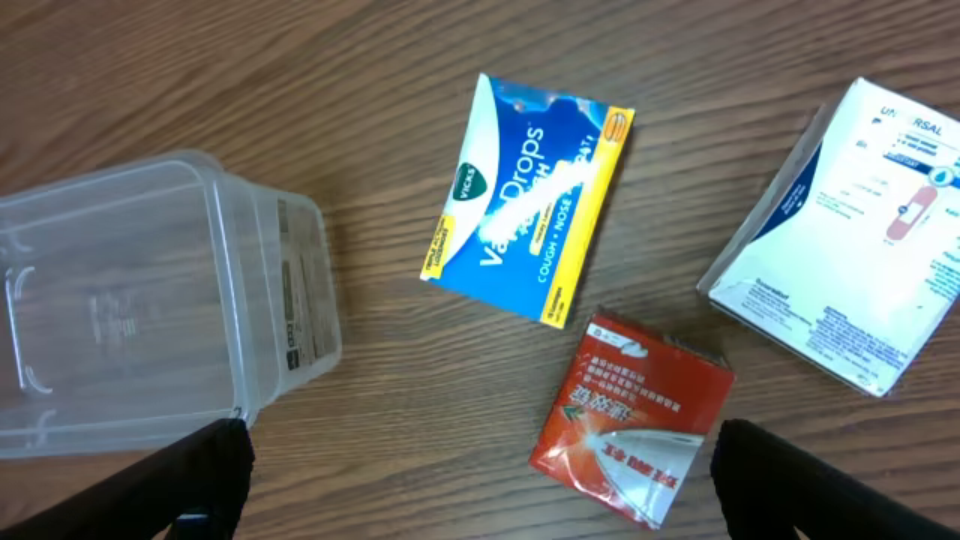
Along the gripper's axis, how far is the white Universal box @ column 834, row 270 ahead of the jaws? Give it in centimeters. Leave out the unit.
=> 11.4
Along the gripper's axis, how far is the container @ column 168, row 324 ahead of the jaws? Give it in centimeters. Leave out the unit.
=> 22.7
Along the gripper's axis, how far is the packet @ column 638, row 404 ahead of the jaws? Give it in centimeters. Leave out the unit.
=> 11.4
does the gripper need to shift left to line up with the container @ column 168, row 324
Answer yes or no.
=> Yes
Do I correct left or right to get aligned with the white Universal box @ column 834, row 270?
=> right
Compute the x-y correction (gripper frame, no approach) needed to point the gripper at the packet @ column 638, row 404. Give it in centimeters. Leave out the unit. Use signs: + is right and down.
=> 7.8, 8.6
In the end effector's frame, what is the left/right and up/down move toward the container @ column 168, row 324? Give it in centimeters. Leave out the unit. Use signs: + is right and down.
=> -22.3, 11.1
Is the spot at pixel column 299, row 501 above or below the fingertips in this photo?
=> Below
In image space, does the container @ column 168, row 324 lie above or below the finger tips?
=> Above
